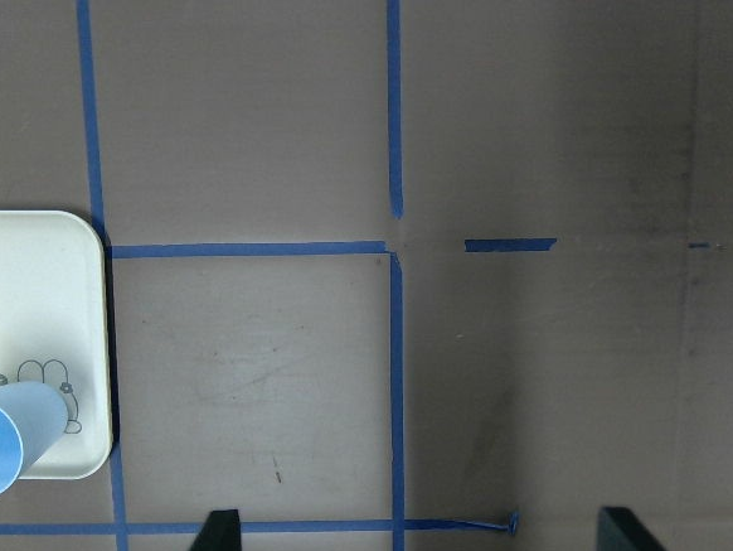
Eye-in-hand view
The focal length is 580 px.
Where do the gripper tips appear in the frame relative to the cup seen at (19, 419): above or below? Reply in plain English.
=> The gripper tips appear below the cup seen at (19, 419) in the frame.
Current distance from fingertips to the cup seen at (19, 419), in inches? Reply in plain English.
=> About 14.7 inches.
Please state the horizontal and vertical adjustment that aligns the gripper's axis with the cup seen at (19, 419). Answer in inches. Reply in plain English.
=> It's 10.6 inches left and 2.0 inches down.
